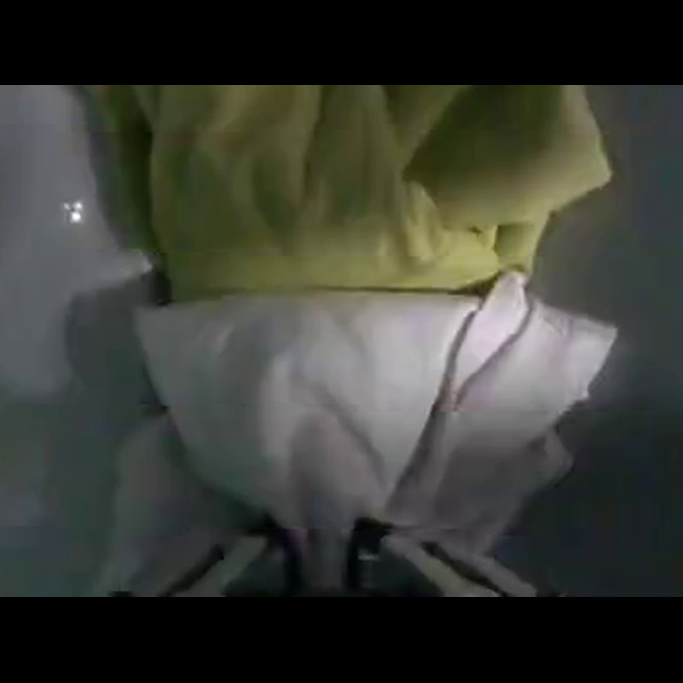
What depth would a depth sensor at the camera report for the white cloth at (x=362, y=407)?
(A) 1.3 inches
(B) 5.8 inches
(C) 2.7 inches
(B)
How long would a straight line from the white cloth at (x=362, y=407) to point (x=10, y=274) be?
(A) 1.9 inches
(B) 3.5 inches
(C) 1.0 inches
(B)
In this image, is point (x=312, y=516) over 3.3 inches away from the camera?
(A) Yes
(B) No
(A)
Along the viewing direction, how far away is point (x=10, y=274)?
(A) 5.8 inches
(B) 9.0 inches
(A)
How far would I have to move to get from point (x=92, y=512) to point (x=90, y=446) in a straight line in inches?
0.7 inches
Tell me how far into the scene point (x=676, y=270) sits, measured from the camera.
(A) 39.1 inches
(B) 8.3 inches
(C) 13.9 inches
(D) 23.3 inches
(B)
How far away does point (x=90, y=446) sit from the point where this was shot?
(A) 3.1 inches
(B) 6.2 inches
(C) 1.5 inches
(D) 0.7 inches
(B)
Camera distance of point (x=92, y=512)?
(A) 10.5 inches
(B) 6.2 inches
(B)
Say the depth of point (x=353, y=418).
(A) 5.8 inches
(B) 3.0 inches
(A)
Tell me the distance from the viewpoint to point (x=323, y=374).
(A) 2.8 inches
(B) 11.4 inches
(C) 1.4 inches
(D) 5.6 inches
(D)
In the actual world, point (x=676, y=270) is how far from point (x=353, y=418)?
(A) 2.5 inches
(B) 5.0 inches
(B)
